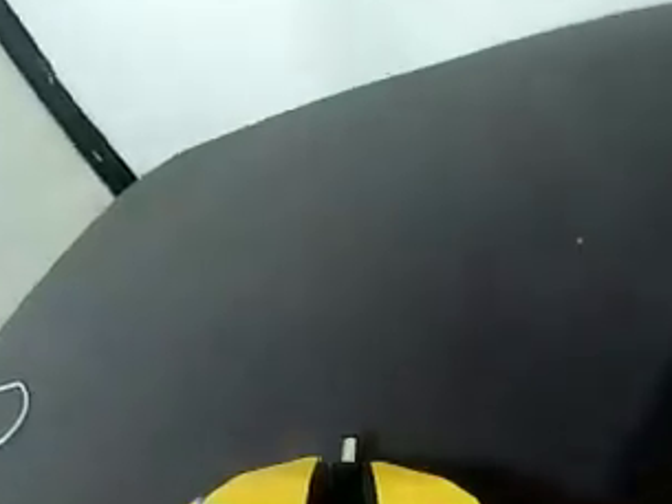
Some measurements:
* **pixel column 629, row 245 range from camera:** 135 mm
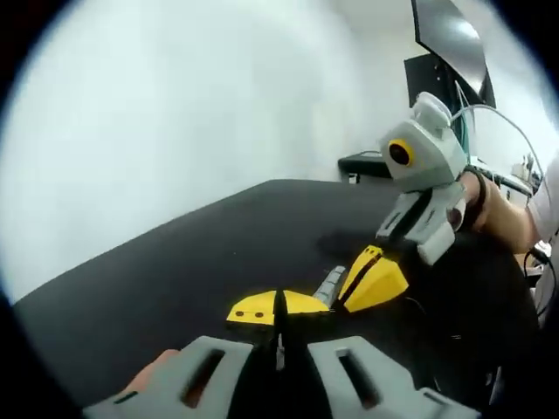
* **pixel column 236, row 80 range from camera:** 464 mm
